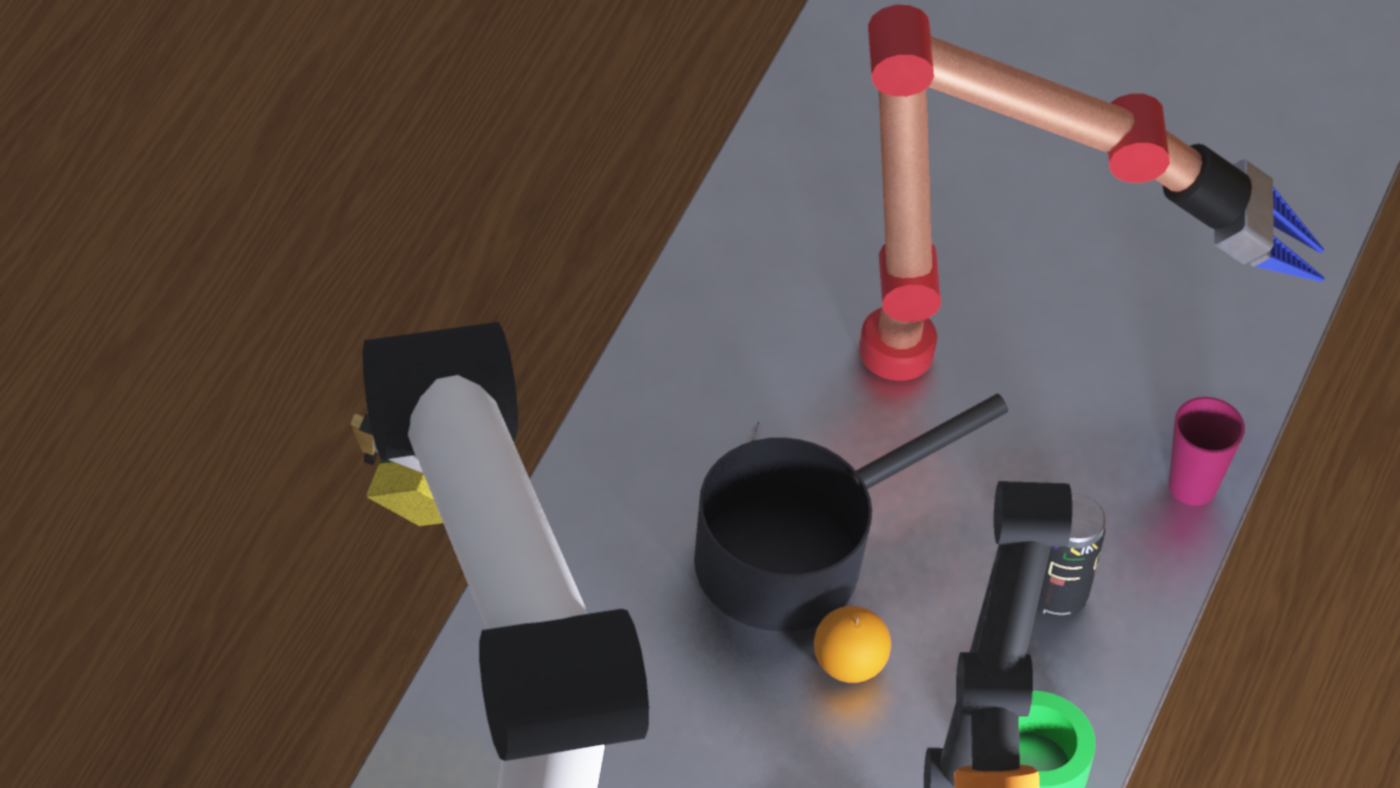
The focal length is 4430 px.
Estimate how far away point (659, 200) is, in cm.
582.1
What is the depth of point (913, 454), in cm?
436.2
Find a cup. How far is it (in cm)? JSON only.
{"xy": [1203, 448], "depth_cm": 448.7}
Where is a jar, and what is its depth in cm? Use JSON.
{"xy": [1074, 561], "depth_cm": 430.1}
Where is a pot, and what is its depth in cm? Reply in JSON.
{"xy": [798, 522], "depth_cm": 442.2}
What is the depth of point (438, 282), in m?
5.704
